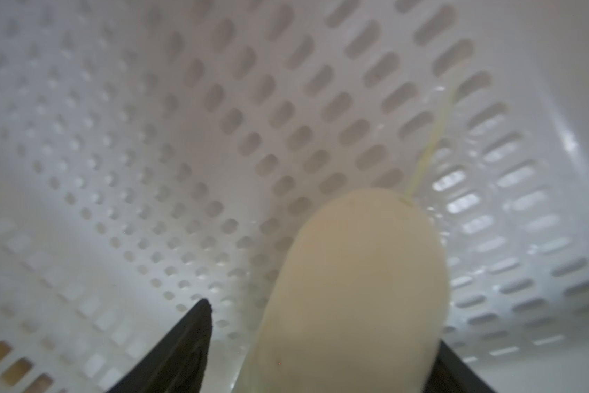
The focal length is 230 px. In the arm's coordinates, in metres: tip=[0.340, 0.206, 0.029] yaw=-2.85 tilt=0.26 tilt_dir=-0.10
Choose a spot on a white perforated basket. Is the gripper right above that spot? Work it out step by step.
White perforated basket: at (172, 108)
Going straight down, the gripper lands at: (305, 286)
Error right in the picture ≈ -0.052 m
Error up in the picture ≈ 0.072 m
Picture right, in the arm's axes = (cos(yaw), sin(yaw)) = (cos(-2.85), sin(-2.85)) = (-0.958, -0.287)
Picture up, in the arm's axes = (-sin(yaw), cos(yaw)) = (0.287, -0.958)
Move = error right * picture right + error up * picture up = -0.052 * (-0.958, -0.287) + 0.072 * (0.287, -0.958) = (0.070, -0.054) m
Goal = tip + move = (0.340, 0.206) + (0.070, -0.054) = (0.410, 0.152) m
Distance to move = sqrt(0.070^2 + (-0.054)^2) = 0.088 m
Lined up (within 0.02 m)? 0.088 >= 0.02, so no
